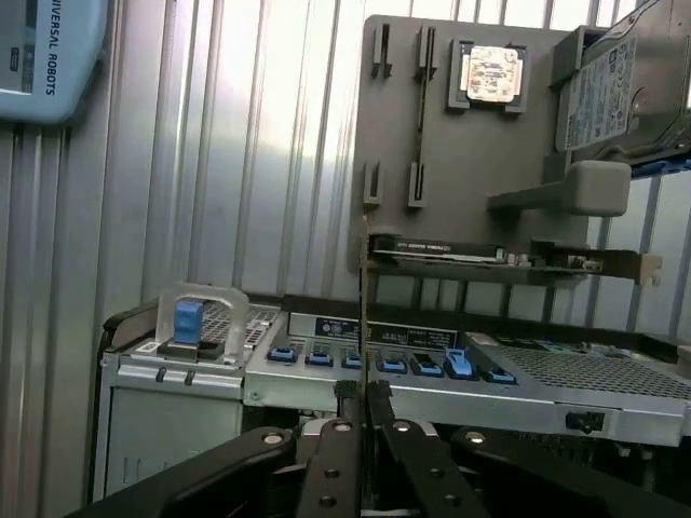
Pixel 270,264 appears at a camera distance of 37 cm.
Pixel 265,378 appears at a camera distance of 21 cm.
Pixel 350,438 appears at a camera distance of 10 cm.
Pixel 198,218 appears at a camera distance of 37 cm.
